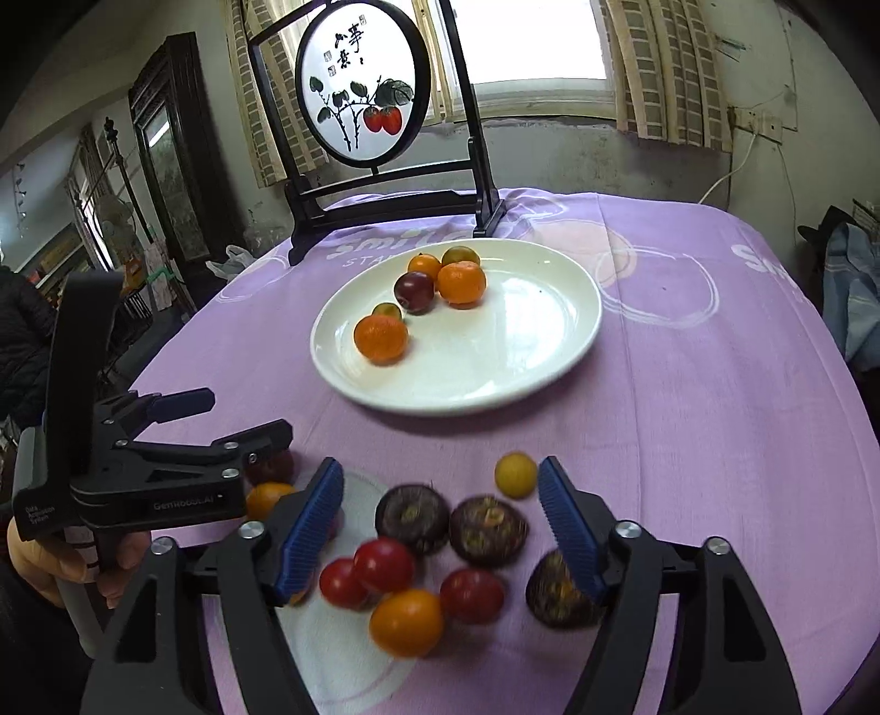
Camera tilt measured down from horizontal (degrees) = 42 deg
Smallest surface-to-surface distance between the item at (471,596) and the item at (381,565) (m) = 0.015m
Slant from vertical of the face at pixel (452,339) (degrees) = 88 deg
